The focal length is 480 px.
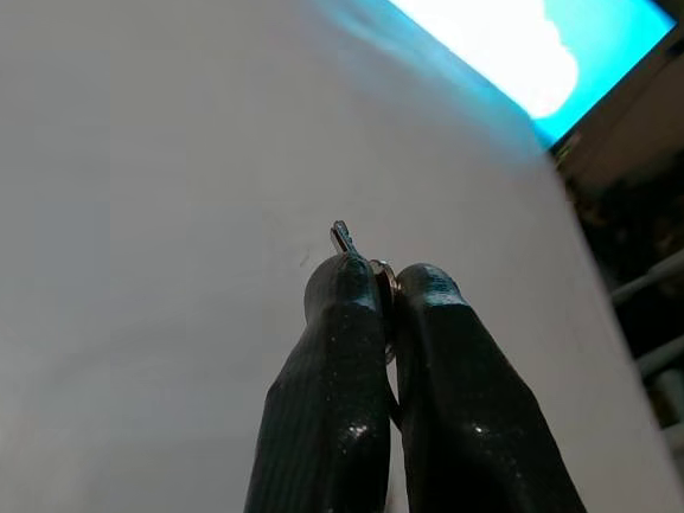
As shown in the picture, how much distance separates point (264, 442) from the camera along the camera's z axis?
0.207 feet

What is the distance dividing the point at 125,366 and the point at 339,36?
333 mm

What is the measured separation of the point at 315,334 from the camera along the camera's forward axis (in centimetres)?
7.0

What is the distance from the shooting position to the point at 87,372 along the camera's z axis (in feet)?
0.316

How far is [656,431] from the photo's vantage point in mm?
248

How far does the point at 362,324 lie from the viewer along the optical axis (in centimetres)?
7.1

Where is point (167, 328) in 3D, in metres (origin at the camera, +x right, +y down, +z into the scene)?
(-0.041, 0.017, 0.113)

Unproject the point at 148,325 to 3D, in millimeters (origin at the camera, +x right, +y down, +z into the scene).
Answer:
(-45, 16, 111)

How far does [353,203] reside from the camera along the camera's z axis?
0.681 feet

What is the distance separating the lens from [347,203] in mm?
204

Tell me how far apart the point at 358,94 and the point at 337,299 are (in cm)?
25.4

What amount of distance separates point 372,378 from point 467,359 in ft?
0.046

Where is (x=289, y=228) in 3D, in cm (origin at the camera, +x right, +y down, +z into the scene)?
(-1.8, -1.0, 16.7)

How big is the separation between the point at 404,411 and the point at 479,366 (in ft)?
0.043

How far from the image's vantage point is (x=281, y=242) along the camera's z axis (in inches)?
6.25

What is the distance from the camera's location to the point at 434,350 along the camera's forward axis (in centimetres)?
7.0

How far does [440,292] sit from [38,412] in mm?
77
